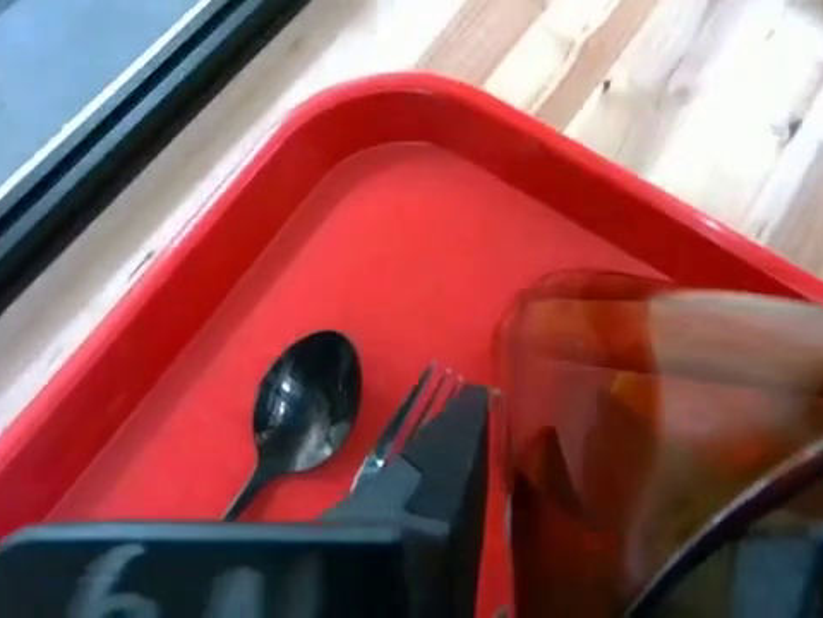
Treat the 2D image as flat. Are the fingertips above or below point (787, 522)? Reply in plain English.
The fingertips appear above point (787, 522) in the 2D image.
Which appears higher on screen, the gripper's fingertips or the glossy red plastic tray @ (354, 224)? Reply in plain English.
The glossy red plastic tray @ (354, 224) is higher in the photo.
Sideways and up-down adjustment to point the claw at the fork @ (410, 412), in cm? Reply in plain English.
That's 3.6 cm left and 5.4 cm down.
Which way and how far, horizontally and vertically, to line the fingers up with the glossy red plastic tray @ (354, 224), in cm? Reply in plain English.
6.3 cm left and 1.0 cm up, then it's aligned.
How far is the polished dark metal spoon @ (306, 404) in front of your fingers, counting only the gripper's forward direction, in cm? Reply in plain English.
Roughly 8.3 cm.
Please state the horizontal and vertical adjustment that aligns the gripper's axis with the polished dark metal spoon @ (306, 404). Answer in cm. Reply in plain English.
The in-plane displacement from the gripper axis to the polished dark metal spoon @ (306, 404) amounts to 7.3 cm left and 4.5 cm down.
